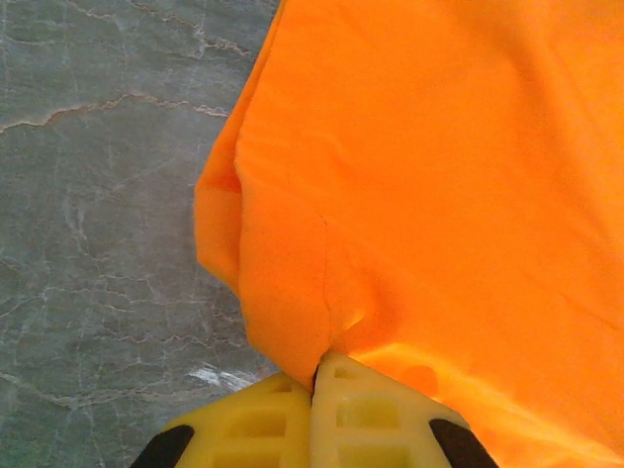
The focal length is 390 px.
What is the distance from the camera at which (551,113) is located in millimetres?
161

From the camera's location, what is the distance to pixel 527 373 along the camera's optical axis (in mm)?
158

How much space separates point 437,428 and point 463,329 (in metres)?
0.102

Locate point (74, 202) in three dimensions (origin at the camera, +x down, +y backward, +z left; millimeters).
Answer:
(-12, -150, 93)

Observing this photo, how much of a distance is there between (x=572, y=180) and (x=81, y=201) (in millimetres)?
200

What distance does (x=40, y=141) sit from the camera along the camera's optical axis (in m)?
0.149

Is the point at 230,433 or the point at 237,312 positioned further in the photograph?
the point at 237,312

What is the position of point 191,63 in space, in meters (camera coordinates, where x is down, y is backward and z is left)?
(-0.068, -0.154, 0.048)

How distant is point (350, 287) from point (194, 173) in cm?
7.6

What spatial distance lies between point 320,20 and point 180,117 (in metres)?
0.068

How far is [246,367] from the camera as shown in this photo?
15.6 cm

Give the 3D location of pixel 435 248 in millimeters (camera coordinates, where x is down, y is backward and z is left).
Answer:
(6, -158, -50)

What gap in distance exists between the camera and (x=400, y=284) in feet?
0.496

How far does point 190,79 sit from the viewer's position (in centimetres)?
15.4

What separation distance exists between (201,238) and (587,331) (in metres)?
0.164

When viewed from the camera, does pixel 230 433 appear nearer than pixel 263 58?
Yes

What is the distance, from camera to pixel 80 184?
150mm

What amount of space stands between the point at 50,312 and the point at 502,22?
0.706 ft

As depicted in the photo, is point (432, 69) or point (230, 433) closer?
point (230, 433)

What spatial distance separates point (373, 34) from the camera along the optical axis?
157 mm

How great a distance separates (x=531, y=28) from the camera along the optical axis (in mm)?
159
